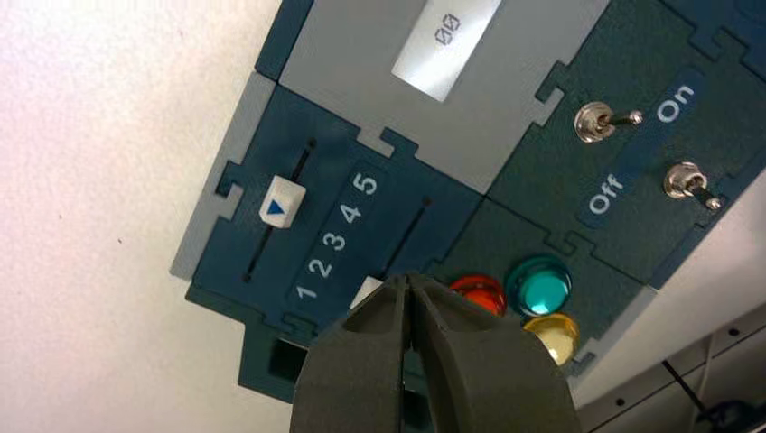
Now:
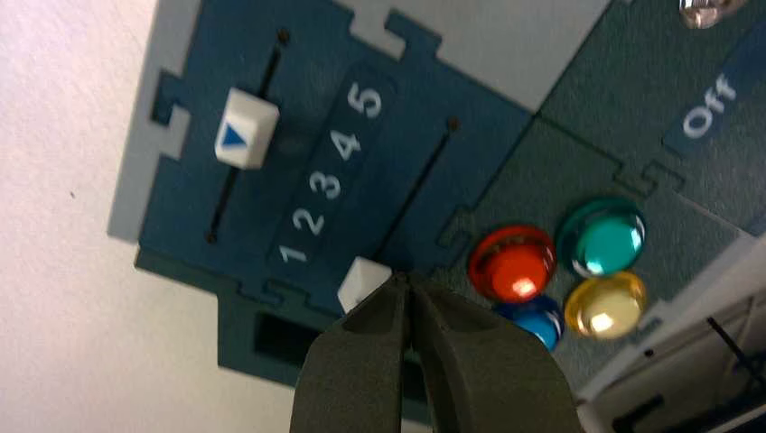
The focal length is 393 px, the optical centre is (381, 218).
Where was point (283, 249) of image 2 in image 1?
[299, 288]
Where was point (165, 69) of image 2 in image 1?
[230, 160]
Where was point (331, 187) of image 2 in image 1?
[339, 242]
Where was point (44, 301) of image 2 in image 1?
[77, 334]
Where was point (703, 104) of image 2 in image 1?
[601, 192]
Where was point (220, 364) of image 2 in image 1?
[239, 383]
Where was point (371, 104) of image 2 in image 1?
[369, 187]
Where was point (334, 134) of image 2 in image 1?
[343, 207]
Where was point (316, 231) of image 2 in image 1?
[325, 274]
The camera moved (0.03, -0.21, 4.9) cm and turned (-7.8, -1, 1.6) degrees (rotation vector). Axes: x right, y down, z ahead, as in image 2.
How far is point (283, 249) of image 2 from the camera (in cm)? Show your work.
Same point in image 1: (299, 288)
Lens distortion: small
Corrected for the turn = (299, 288) rotated by (7.8, 1, -1.6) degrees = (309, 236)
Shift in x = 309 - 283 = 26 px
Pixels from centre = 309 - 381 = -72 px
Depth = (focal length * move right - pixels from centre * move ahead) / shift = (393 * 0.03 - (-72) * 4.9) / 26 = (11.79 - (-352.8)) / 26 = 364.59 / 26 = 14.0 cm
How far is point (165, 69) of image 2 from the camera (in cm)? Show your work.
Same point in image 1: (230, 160)
Lens distortion: small
Corrected for the turn = (230, 160) rotated by (7.8, 1, -1.6) degrees = (231, 109)
Shift in x = 231 - 165 = 66 px
Pixels from centre = 231 - 381 = -150 px
Depth = (focal length * move right - pixels from centre * move ahead) / shift = (393 * 0.03 - (-150) * 4.9) / 66 = (11.79 - (-735)) / 66 = 746.79 / 66 = 11.3 cm
